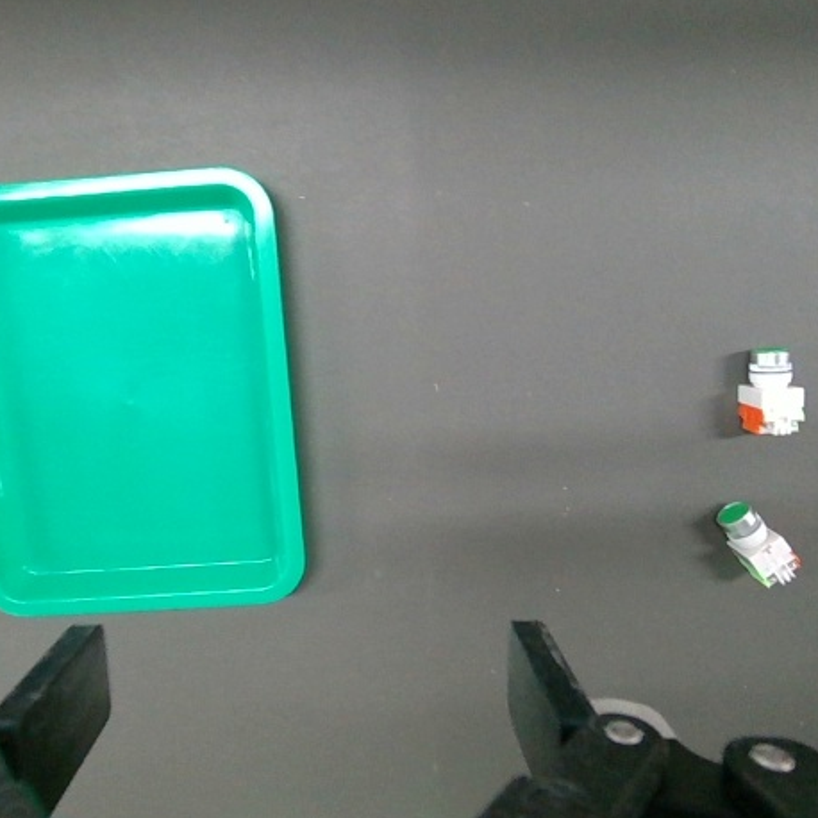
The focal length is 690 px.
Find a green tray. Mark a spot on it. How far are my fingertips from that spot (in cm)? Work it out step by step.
Where the fingertips would meet: at (310, 669), depth ~ 16.4 cm
Green tray: at (108, 324), depth ~ 53.8 cm
Ahead = object depth - fingertip depth = 53.8 - 16.4 = 37.4 cm
Right of the fingertips ~ -18.1 cm
Down from the fingertips ~ -12.7 cm
Straight-line distance = sqrt(ahead**2 + right**2 + down**2) = sqrt(37.4**2 + (-18.1)**2 + (-12.7)**2) = 43.4 cm
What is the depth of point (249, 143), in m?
0.513
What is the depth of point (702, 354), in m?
0.534
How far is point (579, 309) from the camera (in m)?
0.529
